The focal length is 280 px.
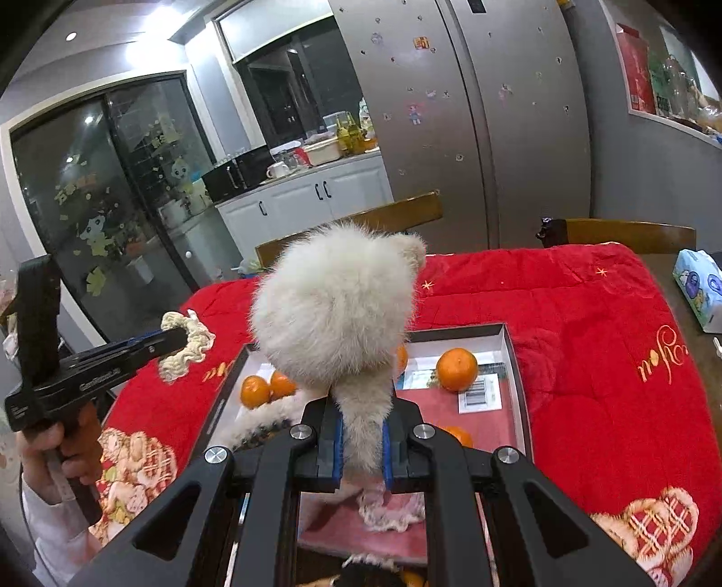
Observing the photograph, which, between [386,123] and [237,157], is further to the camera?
[237,157]

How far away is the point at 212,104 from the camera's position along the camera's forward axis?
5.158 ft

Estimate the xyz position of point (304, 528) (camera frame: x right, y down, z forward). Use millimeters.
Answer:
(-47, 187, 176)

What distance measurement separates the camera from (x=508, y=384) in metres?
0.226

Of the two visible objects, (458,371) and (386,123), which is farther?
(386,123)

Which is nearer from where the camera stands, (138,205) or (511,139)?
(511,139)

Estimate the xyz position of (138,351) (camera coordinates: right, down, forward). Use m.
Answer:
(-0.157, 0.032, 0.149)

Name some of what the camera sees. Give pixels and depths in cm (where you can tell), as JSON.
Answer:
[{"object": "scrunchie", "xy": [192, 345], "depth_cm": 18.4}, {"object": "tissue pack", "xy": [699, 289]}, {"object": "fluffy white plush toy", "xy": [334, 307], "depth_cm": 8.4}]

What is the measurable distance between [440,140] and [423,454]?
111.0cm

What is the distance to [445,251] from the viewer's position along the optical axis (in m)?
1.221

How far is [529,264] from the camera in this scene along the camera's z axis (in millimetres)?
351

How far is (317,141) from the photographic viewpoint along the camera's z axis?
1.531 metres

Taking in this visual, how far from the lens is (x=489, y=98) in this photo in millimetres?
723

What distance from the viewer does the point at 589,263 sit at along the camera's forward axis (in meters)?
0.306

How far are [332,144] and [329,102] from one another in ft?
1.563

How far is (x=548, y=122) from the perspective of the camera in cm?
69.7

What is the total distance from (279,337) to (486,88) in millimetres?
1123

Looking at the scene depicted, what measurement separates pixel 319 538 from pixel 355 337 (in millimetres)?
202
